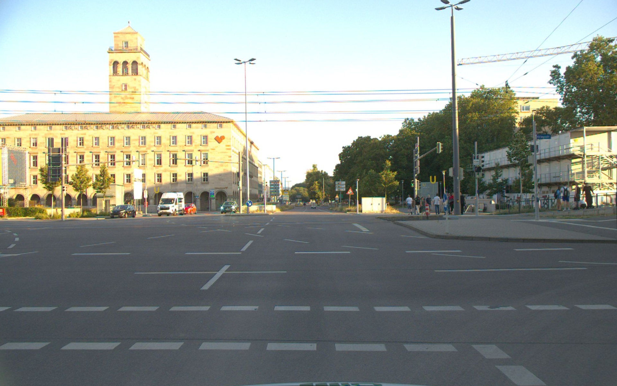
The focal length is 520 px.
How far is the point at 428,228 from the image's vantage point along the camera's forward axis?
765 inches

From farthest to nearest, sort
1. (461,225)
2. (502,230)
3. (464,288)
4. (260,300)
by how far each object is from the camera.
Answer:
(461,225)
(502,230)
(464,288)
(260,300)

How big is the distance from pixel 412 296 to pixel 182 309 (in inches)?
134

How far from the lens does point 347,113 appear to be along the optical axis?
27430 mm

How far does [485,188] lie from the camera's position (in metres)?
79.4

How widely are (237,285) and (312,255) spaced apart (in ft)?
14.5

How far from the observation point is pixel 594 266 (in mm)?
10404

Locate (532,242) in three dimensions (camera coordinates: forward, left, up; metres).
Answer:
(15.01, -6.32, -1.45)

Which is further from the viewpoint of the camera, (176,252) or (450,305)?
(176,252)

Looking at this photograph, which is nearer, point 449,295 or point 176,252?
point 449,295

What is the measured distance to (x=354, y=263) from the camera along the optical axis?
11451 millimetres

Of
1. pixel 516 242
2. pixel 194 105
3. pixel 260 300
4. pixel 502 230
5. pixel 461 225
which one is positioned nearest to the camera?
pixel 260 300

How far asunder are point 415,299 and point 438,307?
54 centimetres

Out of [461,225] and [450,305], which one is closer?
[450,305]

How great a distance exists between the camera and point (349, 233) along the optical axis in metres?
19.7

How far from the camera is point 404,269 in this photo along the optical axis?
10427 millimetres

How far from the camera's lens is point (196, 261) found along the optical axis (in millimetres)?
12159

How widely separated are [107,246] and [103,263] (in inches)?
178

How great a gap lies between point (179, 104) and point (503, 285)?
24292mm

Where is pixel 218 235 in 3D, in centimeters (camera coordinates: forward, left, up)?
(1963, 361, -164)

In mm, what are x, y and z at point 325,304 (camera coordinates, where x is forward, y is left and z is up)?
(7335, -173, -1547)

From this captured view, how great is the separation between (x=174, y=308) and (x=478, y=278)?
5390mm

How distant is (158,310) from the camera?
6.98 meters
